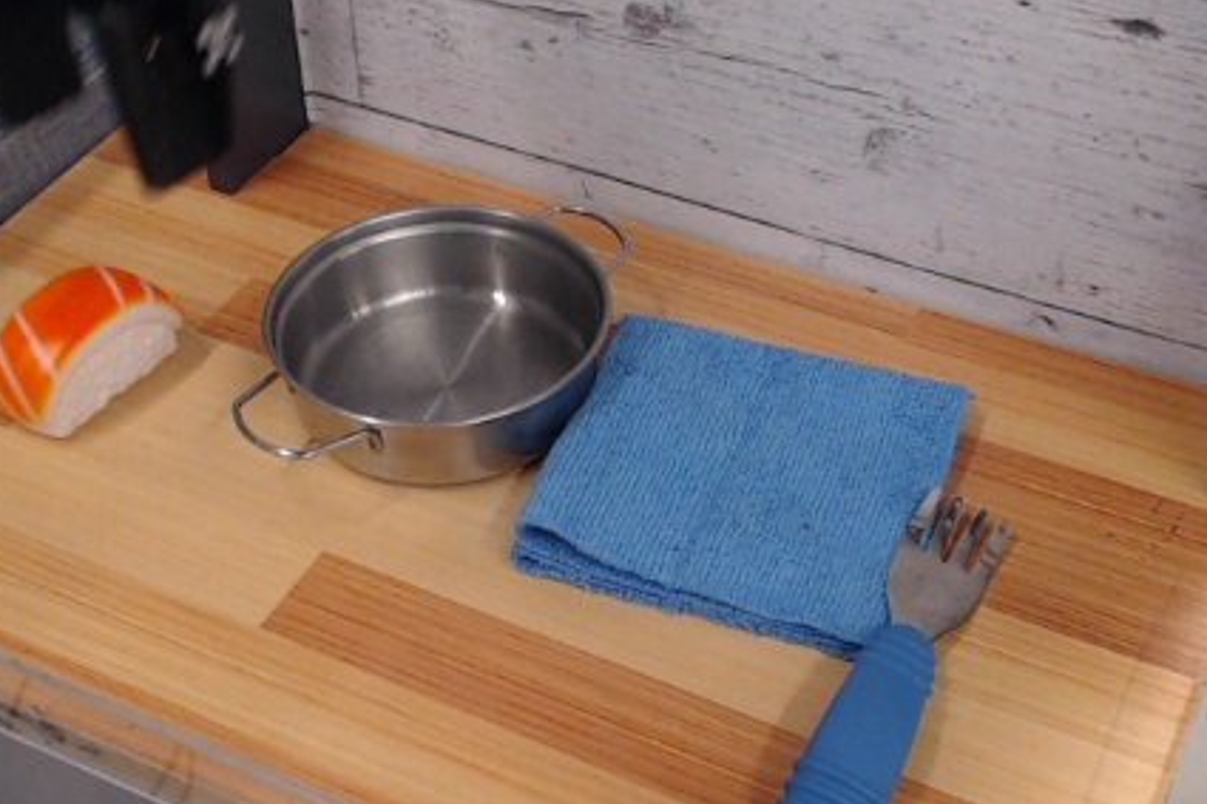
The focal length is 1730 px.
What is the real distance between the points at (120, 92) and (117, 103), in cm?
0.5
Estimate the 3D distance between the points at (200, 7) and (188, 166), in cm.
4.9
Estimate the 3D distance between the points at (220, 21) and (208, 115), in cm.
3.8
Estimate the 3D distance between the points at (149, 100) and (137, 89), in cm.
0.4
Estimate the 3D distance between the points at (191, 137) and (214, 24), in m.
0.040
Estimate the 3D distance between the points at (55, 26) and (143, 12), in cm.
7.6
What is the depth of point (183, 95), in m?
0.411
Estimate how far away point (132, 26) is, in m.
0.380
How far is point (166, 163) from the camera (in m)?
0.409
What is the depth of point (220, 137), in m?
0.425
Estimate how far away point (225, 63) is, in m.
0.407
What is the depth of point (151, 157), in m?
0.407
